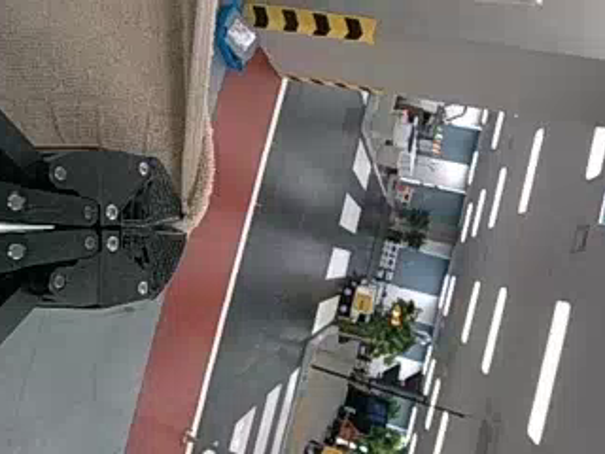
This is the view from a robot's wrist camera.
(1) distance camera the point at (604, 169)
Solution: About 3.41 m.
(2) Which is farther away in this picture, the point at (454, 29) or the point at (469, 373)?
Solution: The point at (469, 373).
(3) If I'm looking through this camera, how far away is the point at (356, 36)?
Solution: About 2.26 m.
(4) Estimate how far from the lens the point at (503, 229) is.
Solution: About 6.99 m.
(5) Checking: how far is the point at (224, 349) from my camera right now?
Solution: About 3.39 m.
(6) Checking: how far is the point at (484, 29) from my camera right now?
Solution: About 2.03 m.
